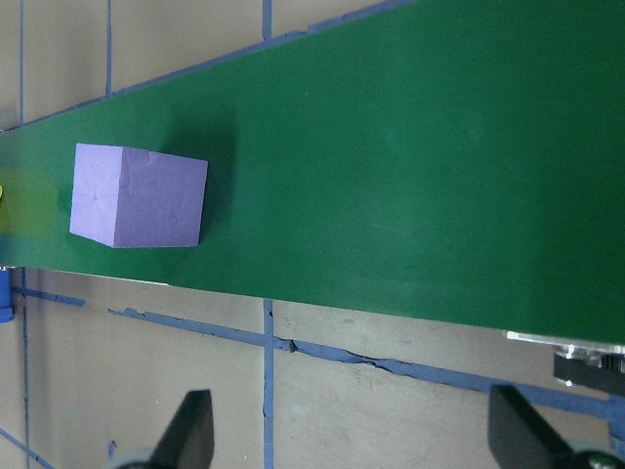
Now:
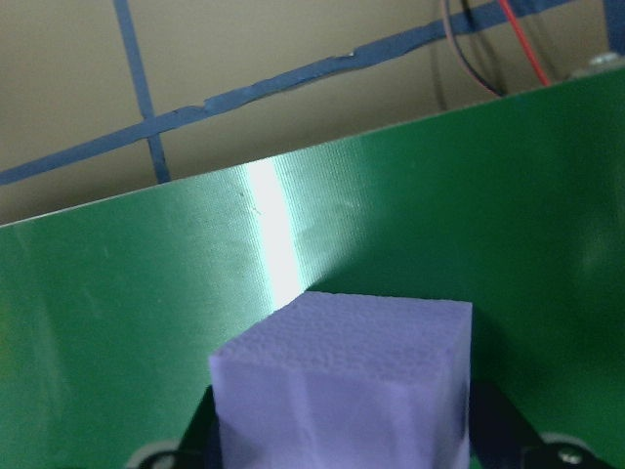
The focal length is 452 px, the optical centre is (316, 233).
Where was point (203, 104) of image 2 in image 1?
[306, 28]
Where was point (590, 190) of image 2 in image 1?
[531, 46]
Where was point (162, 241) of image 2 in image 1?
[251, 93]
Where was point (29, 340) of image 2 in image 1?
hidden
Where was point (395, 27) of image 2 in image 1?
out of view
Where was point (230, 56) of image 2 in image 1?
out of view
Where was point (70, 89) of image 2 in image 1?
[219, 16]
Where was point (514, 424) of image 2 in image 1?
on the gripper
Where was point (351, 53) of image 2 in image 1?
out of view
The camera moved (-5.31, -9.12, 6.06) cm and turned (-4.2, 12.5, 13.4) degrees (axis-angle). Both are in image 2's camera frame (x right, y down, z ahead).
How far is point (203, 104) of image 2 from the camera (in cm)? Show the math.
In image 1: (306, 28)
Lens distortion: small
Corrected for the turn = (306, 28) rotated by (4.2, -12.5, -13.4) degrees = (148, -2)
Parallax in y = -2 - 104 = -106 px
Pixels from centre = -2 - 233 = -235 px
Depth = (focal length * move down - pixels from centre * move ahead) / parallax = (452 * (-9.12) - (-235) * 6.06) / (-106) = (-4122.24 - (-1424.1)) / (-106) = -2698.14 / (-106) = 25.5 cm
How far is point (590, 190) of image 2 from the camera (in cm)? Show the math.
In image 1: (531, 46)
Lens distortion: small
Corrected for the turn = (531, 46) rotated by (4.2, -12.5, -13.4) degrees = (376, -13)
Parallax in x = 376 - 590 = -214 px
Pixels from centre = 376 - 316 = 60 px
Depth = (focal length * move right - pixels from centre * move ahead) / parallax = (452 * (-5.31) - 60 * 6.06) / (-214) = (-2400.12 - 363.6) / (-214) = -2763.72 / (-214) = 12.9 cm
